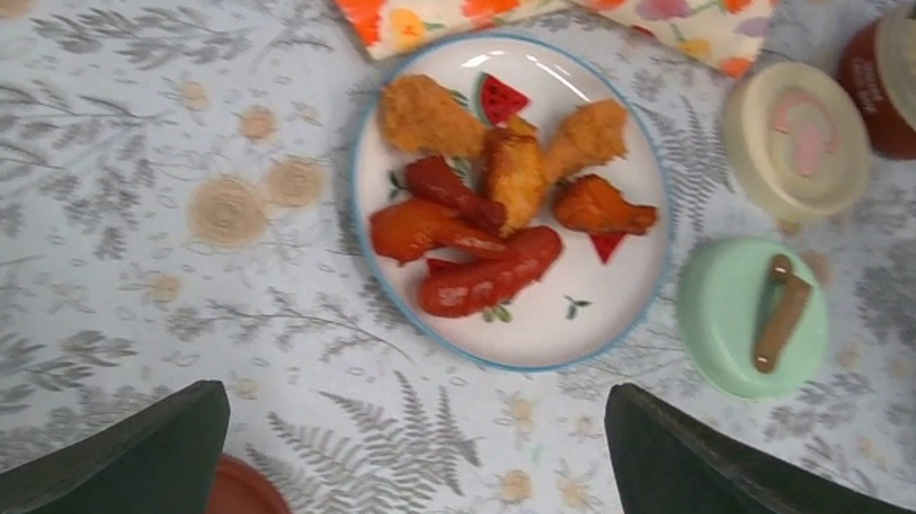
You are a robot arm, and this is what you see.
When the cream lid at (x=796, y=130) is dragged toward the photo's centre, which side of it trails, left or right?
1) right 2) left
1

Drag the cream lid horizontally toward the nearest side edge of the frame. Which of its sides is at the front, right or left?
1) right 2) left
1

